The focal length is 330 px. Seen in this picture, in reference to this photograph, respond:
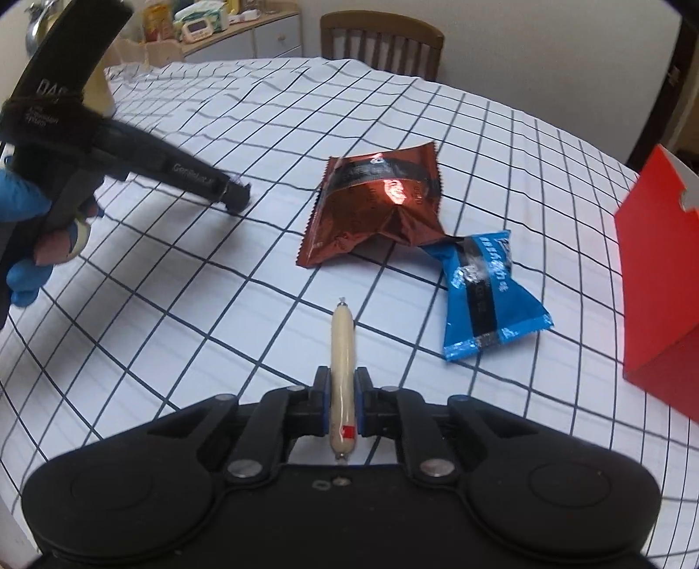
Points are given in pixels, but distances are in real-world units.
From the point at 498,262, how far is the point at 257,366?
145mm

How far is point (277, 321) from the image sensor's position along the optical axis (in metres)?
0.187

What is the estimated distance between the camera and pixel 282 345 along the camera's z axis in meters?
0.178

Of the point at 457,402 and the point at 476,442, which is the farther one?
the point at 457,402

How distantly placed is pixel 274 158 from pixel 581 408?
1.036 feet

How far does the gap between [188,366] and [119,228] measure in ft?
0.525

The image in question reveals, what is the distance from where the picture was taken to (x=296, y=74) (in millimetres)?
392

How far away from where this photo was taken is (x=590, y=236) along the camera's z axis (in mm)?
242

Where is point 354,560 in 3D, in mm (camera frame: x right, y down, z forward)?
(1, 39, 34)

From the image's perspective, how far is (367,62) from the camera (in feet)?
3.049

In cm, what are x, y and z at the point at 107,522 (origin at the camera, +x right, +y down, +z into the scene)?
(-3.9, 3.8, 3.0)

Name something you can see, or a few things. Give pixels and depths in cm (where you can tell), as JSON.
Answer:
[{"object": "brown foil snack bag", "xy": [375, 205], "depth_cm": 17.8}, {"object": "blue snack packet", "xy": [485, 288], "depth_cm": 16.5}, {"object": "pale sausage stick", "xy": [342, 350], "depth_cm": 13.5}, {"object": "red open box", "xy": [659, 280]}]

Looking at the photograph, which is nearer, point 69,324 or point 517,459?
point 517,459

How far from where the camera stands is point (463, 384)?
16.6 cm

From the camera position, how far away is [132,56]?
46.4cm

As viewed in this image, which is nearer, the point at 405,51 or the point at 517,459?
the point at 517,459

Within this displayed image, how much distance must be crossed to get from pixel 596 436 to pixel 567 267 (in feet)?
0.434

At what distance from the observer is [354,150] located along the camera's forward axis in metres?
0.290
